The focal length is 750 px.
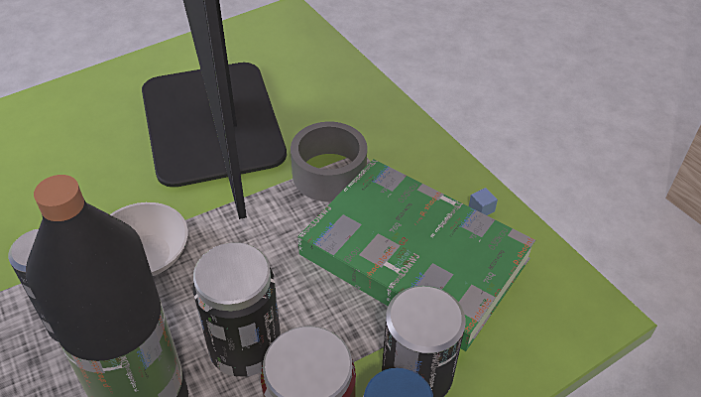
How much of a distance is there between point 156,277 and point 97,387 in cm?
22.3

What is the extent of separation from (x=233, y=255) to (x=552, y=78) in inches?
75.37

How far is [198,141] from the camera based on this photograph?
99.1 cm

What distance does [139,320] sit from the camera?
599mm

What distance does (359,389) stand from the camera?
763 millimetres

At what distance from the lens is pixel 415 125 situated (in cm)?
103.1

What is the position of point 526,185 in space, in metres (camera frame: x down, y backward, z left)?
(-0.037, -2.092, -0.494)

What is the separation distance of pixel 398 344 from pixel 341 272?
7.02 inches

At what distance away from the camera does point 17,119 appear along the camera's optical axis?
1.03 m

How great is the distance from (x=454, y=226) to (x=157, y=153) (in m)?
0.40

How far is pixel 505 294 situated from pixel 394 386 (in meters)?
0.25

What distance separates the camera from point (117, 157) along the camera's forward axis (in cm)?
98.4

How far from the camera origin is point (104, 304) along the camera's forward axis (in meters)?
0.56

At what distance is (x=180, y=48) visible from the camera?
1143mm

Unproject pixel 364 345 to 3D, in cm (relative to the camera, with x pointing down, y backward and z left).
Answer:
(15.7, -79.6, -1.5)

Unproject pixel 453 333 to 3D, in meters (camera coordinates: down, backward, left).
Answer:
(0.123, -0.680, -0.094)

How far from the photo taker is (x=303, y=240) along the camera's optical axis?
0.85 metres

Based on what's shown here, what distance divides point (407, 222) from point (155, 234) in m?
0.30
